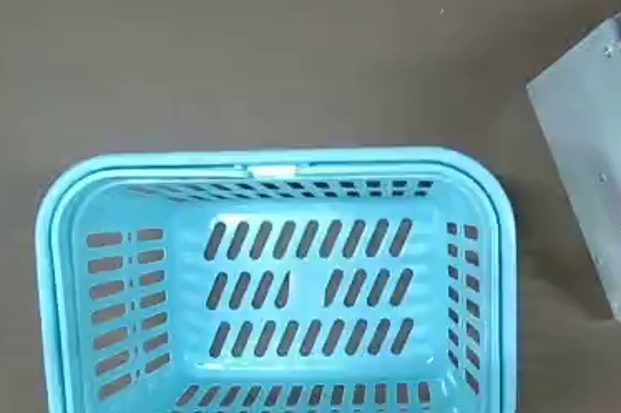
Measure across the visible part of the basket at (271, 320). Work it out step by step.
True size ≈ 32.0 cm
Opposite edges: (42, 326), (515, 315)
Size in the image = √((515 − 42)² + (326 − 315)²) = 473 px
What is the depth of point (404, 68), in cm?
59.1
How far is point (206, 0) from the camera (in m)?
0.585
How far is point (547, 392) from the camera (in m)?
0.624
